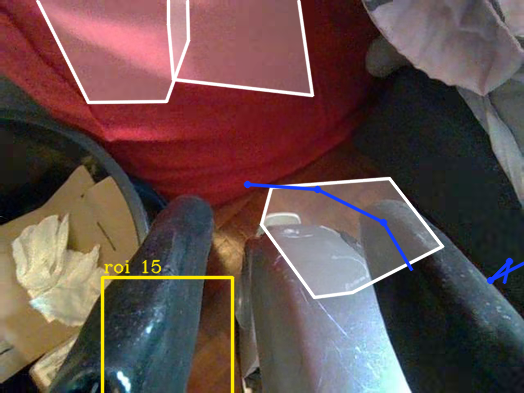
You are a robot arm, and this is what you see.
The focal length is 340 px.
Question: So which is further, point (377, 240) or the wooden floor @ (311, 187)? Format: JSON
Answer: {"answer": "wooden floor @ (311, 187)"}

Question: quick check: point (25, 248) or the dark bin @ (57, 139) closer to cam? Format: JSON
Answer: {"answer": "dark bin @ (57, 139)"}

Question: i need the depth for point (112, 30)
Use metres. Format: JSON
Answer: {"answer_m": 0.204}

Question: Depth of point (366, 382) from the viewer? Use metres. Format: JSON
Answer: {"answer_m": 0.107}

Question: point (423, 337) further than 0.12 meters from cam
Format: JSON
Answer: {"answer": false}

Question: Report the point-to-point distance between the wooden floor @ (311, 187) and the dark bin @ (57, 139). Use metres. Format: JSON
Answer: {"answer_m": 0.388}

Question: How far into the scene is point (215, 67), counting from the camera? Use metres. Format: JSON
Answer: {"answer_m": 0.277}

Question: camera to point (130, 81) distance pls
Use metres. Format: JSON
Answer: {"answer_m": 0.244}

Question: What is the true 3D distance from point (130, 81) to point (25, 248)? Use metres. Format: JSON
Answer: {"answer_m": 0.281}

